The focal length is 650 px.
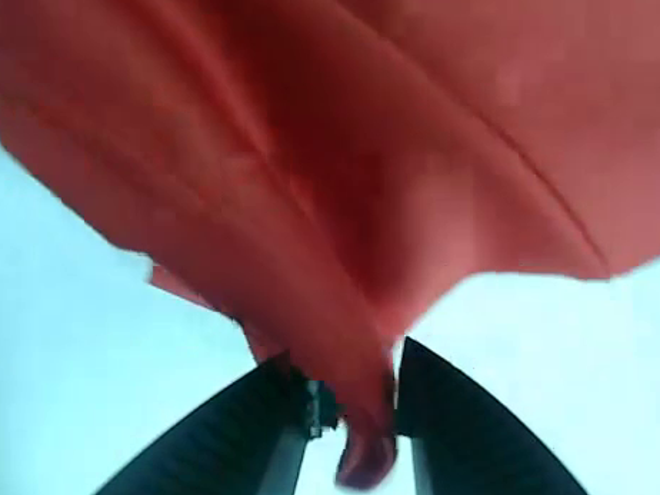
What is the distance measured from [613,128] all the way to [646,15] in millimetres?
23

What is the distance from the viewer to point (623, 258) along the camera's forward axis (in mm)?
148

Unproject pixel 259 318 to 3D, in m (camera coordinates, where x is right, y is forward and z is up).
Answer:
(-0.015, 0.135, -0.015)

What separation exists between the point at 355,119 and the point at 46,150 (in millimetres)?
63

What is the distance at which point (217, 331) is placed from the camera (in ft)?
0.516

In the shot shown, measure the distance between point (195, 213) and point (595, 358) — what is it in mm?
105

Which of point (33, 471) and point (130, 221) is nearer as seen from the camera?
point (130, 221)

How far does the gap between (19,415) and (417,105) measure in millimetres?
123

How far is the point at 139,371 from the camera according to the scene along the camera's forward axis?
16.1 centimetres

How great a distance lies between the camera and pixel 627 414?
16.9 cm

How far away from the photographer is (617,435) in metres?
0.171

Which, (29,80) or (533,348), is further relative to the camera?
(533,348)

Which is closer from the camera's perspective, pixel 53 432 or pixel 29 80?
pixel 29 80

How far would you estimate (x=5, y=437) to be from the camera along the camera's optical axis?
0.548 feet

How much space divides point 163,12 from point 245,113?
24mm

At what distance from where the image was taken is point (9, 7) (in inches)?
4.94

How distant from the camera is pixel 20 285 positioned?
15.1 centimetres

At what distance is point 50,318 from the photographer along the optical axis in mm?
155

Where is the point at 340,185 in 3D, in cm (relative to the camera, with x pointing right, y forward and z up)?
(0.2, 13.8, 1.3)

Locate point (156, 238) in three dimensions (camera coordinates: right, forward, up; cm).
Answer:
(-3.7, 13.8, 0.2)

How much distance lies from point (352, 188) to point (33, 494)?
0.119 meters
